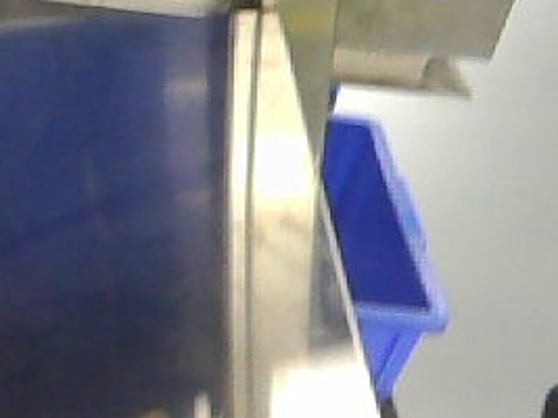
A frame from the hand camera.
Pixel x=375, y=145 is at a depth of 123 cm.
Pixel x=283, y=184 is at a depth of 50 cm.
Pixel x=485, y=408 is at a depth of 142 cm.
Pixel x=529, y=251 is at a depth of 167 cm.
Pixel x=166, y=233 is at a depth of 47 cm.
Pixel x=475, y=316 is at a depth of 154 cm.
